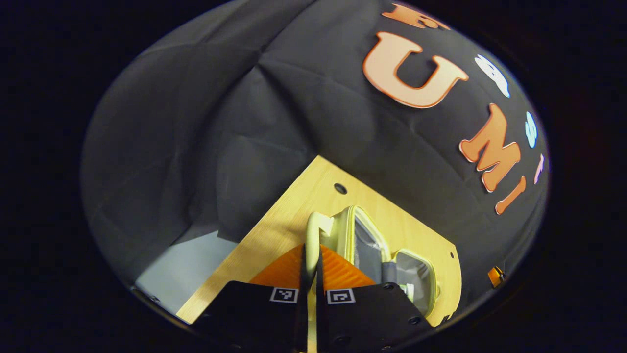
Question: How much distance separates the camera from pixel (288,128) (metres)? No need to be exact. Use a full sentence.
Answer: Measured from the camera, pixel (288,128) is 0.70 m away.

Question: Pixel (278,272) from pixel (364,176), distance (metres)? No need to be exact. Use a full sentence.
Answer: In the real scene, pixel (278,272) and pixel (364,176) are separated by 0.72 m, point to point.

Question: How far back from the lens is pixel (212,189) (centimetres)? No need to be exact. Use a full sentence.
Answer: Pixel (212,189) lies at roughly 85 cm from the camera.

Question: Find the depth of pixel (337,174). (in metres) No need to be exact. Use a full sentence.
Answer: Relative to the camera, pixel (337,174) sits at a depth of 0.74 m.

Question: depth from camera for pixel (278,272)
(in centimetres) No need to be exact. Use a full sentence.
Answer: Relative to the camera, pixel (278,272) sits at a depth of 9 cm.

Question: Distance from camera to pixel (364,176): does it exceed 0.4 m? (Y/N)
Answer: Y.

